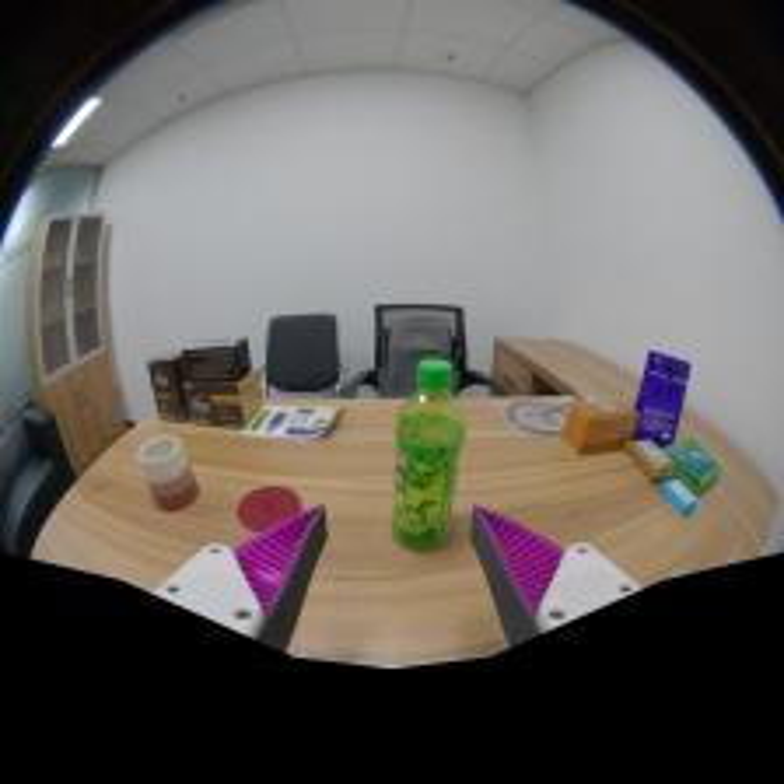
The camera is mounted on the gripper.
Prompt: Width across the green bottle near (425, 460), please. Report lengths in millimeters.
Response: 52

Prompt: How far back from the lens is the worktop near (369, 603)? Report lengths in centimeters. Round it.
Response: 23

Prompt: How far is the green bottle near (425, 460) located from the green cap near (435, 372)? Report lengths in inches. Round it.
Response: 3

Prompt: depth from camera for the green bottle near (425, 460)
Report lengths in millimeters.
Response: 252

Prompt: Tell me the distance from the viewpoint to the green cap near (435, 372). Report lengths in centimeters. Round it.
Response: 24

